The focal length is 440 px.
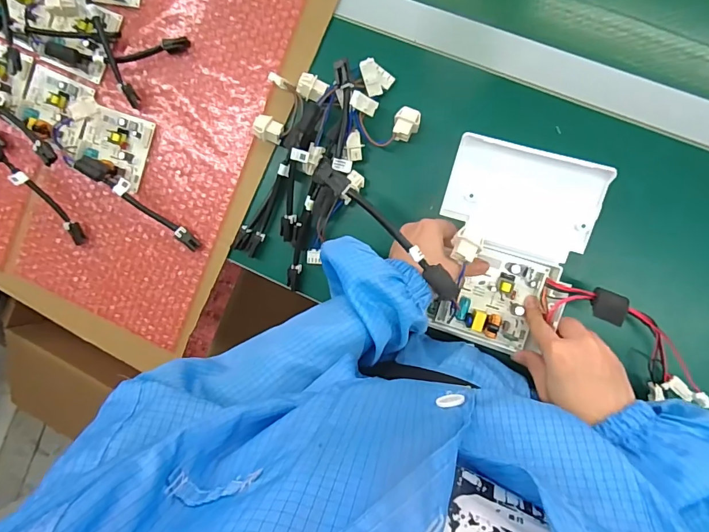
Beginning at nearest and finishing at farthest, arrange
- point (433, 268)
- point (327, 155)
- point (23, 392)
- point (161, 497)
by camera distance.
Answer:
point (161, 497) < point (433, 268) < point (327, 155) < point (23, 392)

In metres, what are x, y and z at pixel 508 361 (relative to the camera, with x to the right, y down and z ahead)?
(0.147, 0.090, 0.418)

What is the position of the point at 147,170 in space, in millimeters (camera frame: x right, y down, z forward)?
(-246, -114, 525)

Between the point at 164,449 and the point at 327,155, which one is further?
the point at 327,155

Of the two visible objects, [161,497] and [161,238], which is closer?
[161,497]

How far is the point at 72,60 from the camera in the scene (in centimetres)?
51.0

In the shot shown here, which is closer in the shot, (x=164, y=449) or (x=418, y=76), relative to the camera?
(x=164, y=449)

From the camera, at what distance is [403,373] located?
396 mm

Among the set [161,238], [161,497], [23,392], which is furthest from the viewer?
[23,392]

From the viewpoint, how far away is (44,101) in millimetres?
545

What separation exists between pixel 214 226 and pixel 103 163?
14.5cm

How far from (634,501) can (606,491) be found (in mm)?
14

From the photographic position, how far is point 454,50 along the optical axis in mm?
449

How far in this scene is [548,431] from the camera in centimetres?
27.8

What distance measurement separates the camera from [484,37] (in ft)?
1.446

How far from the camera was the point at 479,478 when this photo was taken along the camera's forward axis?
238 millimetres

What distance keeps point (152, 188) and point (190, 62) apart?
15.3 cm

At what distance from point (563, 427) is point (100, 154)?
1.819 feet

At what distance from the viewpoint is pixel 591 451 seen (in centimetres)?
26.3

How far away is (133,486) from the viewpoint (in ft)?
0.657

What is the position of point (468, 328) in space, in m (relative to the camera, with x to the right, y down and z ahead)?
(0.111, 0.060, 0.426)

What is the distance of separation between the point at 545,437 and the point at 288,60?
440 millimetres

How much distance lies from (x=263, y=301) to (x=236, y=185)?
1.760 ft
